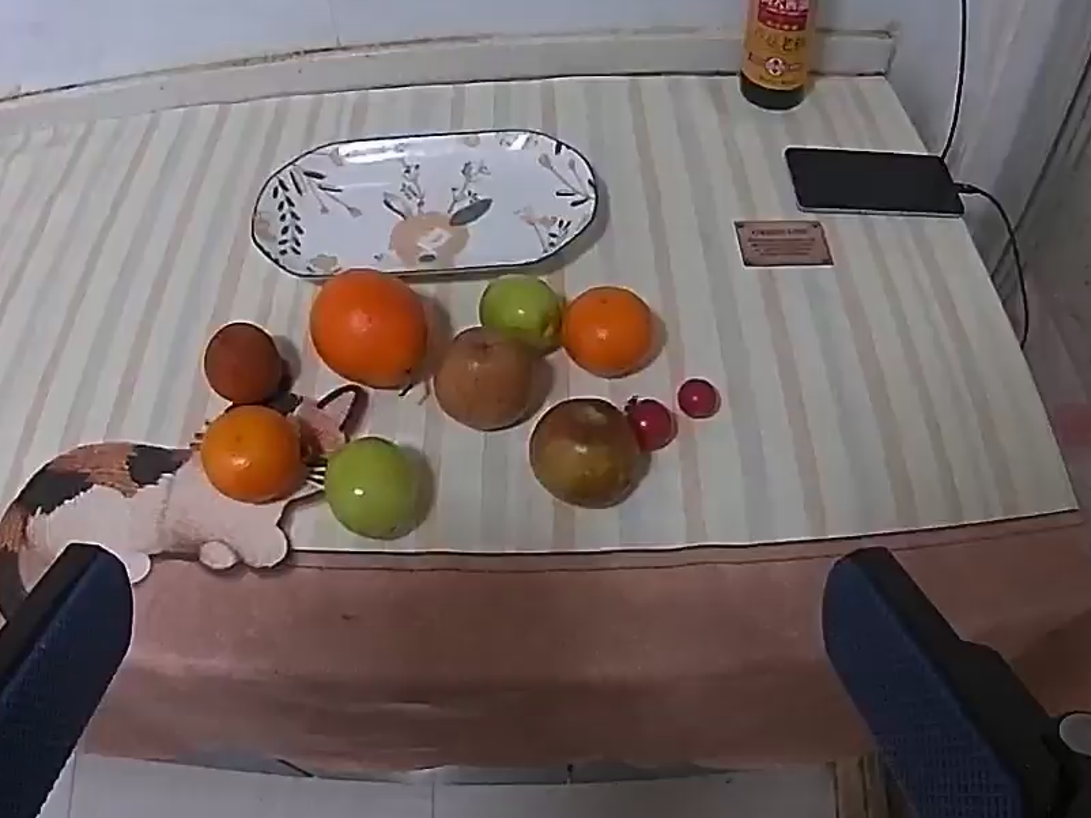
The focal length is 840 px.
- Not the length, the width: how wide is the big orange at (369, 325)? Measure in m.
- About 0.085 metres
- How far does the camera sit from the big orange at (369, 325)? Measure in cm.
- About 54.4 centimetres
